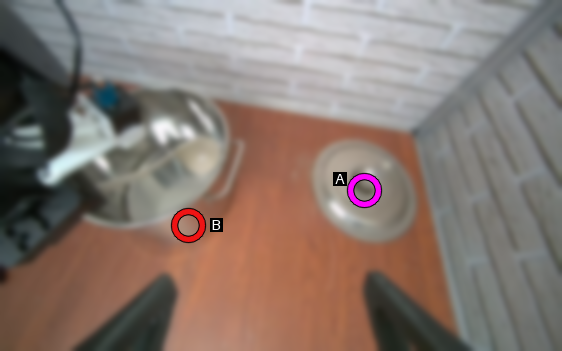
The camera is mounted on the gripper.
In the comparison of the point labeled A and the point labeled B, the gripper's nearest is the point labeled B.
